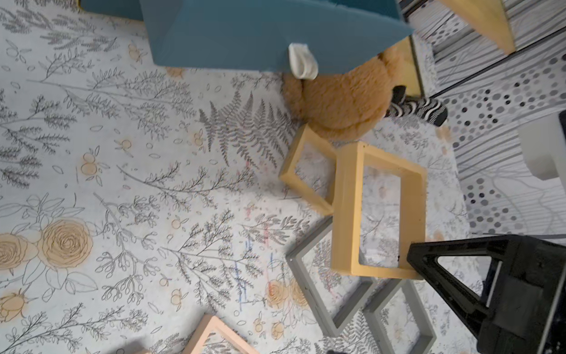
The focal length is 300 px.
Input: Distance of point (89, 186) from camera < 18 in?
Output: Yes.
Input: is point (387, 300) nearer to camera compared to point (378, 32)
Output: No.
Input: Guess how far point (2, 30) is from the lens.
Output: 9.9 in.
